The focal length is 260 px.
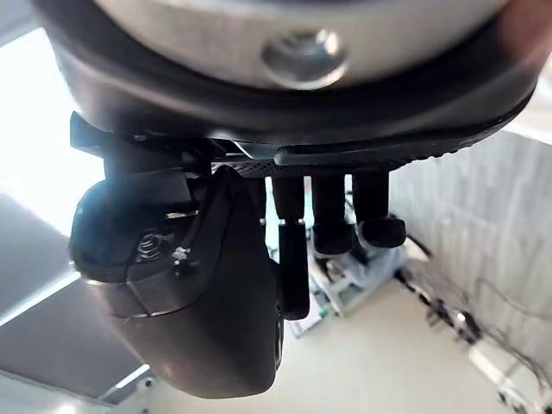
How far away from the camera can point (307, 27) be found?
40 mm

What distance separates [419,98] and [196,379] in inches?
3.18

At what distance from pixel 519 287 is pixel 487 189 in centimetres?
57.5

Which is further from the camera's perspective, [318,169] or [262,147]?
[318,169]

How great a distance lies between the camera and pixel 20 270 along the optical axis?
124.3 centimetres

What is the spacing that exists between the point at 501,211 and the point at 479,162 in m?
0.231

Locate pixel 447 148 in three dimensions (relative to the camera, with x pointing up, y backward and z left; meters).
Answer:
(0.015, -0.064, -0.041)

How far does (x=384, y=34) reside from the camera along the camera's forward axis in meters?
0.041

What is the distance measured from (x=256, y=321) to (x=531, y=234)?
52.46 inches

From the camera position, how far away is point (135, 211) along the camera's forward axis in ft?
0.185

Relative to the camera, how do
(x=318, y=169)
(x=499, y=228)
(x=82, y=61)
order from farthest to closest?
(x=499, y=228) → (x=318, y=169) → (x=82, y=61)

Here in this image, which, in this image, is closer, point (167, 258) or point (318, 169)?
point (167, 258)

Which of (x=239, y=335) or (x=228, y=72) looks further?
(x=239, y=335)

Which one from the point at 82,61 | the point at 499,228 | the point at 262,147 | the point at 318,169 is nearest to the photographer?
the point at 82,61

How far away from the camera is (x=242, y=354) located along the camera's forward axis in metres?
0.068

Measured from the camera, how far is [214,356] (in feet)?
0.204

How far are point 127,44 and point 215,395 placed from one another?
84 mm

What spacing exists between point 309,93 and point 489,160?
1.218m

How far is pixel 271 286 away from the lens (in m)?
0.076

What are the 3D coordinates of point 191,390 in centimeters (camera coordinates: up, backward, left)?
(-4.8, -7.0, 2.4)

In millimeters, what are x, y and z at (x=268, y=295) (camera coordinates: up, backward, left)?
(-24, -74, 4)

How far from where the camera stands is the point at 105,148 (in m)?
0.055

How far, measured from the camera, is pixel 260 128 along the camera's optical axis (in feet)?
0.164
